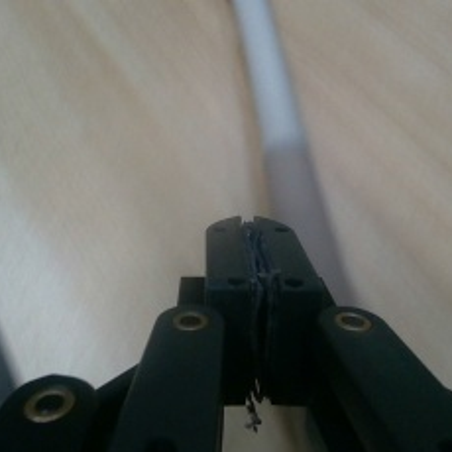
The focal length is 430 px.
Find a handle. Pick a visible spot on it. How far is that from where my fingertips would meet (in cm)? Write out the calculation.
Where the fingertips would meet: at (237, 260), depth ≈ 11.2 cm
Handle: at (270, 89), depth ≈ 16.4 cm
Forward = object depth − fingertip depth = 16.4 − 11.2 = 5.2 cm
Right of the fingertips ≈ 1.7 cm
Down from the fingertips ≈ -6.3 cm
Total distance = √(forward² + right² + down²) = √(5.2² + 1.7² + (-6.3)²) = 8.3 cm
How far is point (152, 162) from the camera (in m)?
0.15
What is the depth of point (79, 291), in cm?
13.1
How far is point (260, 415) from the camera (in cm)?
9.5
